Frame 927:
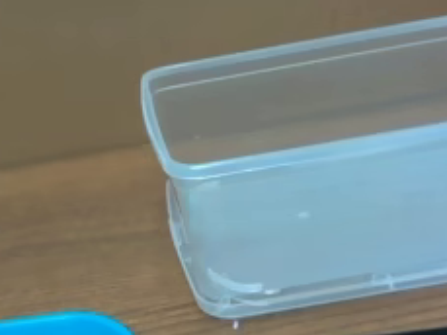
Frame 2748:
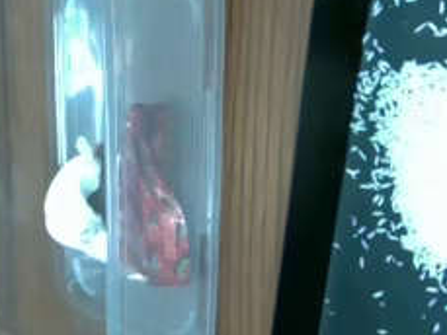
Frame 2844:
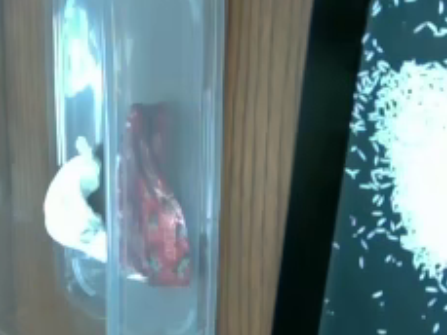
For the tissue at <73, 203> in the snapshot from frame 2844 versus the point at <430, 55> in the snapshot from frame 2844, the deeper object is the tissue at <73, 203> in the snapshot from frame 2844.
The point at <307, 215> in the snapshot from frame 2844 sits 401 mm from the camera.
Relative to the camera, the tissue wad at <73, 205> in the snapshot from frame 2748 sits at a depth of 515 mm.
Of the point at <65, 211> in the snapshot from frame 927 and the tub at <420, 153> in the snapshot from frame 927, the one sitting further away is the point at <65, 211> in the snapshot from frame 927.
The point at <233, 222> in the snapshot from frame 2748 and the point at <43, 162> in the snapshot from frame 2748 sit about 191 mm from each other.
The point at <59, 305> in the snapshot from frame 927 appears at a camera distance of 410 mm.
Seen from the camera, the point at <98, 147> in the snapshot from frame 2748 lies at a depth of 496 mm.
